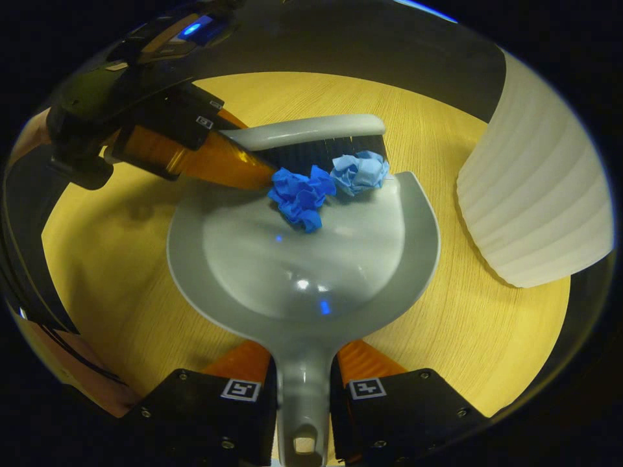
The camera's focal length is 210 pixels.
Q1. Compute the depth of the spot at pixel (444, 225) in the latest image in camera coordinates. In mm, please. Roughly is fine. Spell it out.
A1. two hundred forty-eight millimetres

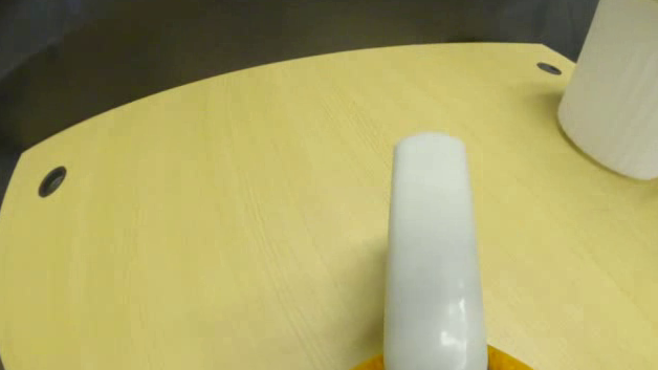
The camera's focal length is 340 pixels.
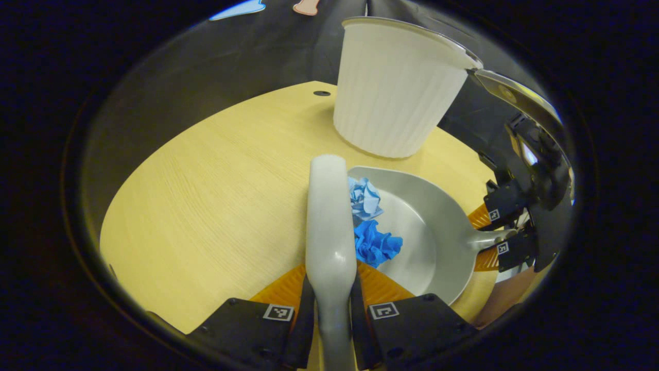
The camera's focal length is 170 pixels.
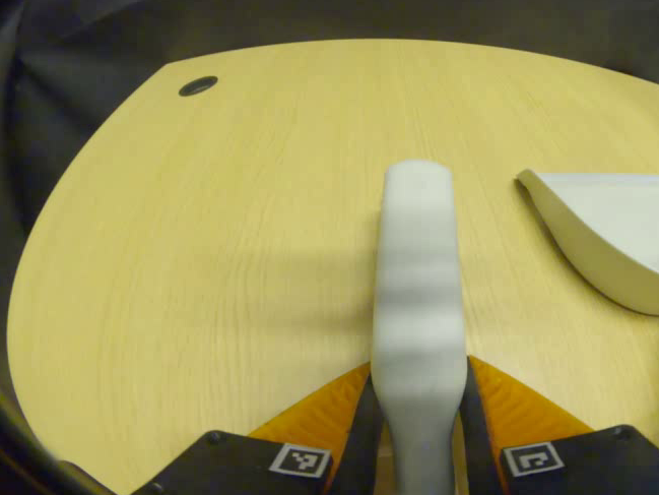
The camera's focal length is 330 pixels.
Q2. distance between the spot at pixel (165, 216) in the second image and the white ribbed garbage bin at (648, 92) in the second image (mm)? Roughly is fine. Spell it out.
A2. five hundred sixty-two millimetres

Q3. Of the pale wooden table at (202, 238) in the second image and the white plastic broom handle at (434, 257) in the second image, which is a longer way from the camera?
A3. the pale wooden table

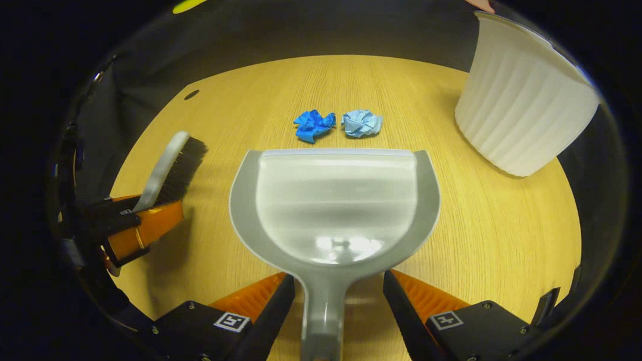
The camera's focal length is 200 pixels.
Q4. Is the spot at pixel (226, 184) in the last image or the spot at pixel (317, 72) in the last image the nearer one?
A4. the spot at pixel (226, 184) in the last image

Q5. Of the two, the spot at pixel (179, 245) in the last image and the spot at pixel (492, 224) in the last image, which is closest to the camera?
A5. the spot at pixel (492, 224) in the last image

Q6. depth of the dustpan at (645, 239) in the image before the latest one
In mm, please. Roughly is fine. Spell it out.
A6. one hundred seventy-one millimetres

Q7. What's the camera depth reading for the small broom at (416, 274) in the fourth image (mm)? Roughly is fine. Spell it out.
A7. one hundred twenty-eight millimetres

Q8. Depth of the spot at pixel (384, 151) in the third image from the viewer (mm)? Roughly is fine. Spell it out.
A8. two hundred ninety-eight millimetres

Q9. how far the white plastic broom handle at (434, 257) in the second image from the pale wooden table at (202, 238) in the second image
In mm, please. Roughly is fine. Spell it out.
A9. two hundred thirty-eight millimetres

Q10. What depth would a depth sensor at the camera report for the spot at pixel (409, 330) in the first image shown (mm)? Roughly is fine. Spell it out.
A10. one hundred ninety-four millimetres

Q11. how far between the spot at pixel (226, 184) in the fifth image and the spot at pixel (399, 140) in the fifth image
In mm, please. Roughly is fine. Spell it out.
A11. two hundred fifty-one millimetres

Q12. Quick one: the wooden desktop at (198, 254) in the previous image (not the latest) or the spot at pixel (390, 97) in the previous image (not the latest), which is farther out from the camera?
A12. the spot at pixel (390, 97) in the previous image (not the latest)

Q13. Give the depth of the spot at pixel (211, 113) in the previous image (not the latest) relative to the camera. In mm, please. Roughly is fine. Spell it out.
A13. three hundred fifty-nine millimetres

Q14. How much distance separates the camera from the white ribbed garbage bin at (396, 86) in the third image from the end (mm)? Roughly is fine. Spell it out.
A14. one hundred seventy-eight millimetres

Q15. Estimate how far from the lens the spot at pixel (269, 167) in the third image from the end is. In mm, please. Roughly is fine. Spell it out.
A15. two hundred fifty-three millimetres

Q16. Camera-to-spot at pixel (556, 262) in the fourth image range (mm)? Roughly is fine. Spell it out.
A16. two hundred one millimetres

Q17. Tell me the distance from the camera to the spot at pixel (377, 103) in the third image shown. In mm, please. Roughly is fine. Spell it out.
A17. two hundred seventeen millimetres

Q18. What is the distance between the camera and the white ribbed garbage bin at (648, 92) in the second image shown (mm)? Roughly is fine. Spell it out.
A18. two hundred forty-seven millimetres

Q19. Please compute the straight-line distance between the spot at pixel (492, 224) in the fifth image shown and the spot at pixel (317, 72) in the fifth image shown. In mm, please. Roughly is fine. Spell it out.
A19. four hundred sixty-five millimetres

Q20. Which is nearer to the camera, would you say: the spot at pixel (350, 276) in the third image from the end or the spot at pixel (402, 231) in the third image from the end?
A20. the spot at pixel (350, 276) in the third image from the end

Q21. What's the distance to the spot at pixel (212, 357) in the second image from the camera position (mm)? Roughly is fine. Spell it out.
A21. two hundred twelve millimetres

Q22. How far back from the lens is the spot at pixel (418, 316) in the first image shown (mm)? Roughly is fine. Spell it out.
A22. two hundred millimetres

